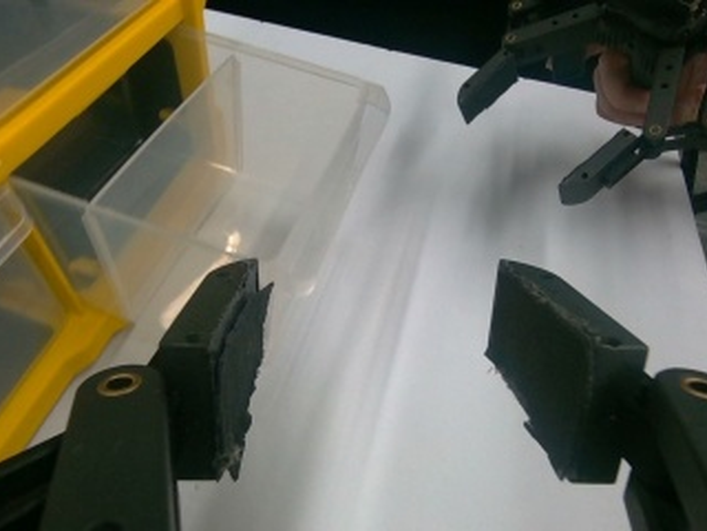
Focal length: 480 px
Query: please estimate depth for the drawer @ [233, 167]
In cm, please. Roughly is fine.
Result: Somewhere near 30 centimetres.
Query: What's the straight distance from the spot at [440, 370] over to the drawer @ [233, 167], in cm? Roughly is fine.
Result: Roughly 17 centimetres in a straight line.
Query: The spot at [440, 370] is how far from the camera, in cm? Roughly is fine.
Result: Approximately 25 centimetres.
Query: What distance is the spot at [352, 29] from the camera at, in cm? Roughly is fine.
Result: About 50 centimetres.
Query: Camera distance of the spot at [646, 235], in cm? Roughly is fine.
Result: Depth: 33 centimetres.
Query: Depth estimate for the spot at [241, 193], please. In cm, please. Roughly is fine.
Result: Close to 31 centimetres.
Query: Tell me the distance from the viewpoint to the spot at [334, 350]. In cm, please. Roughly is fine.
Result: About 25 centimetres from the camera.
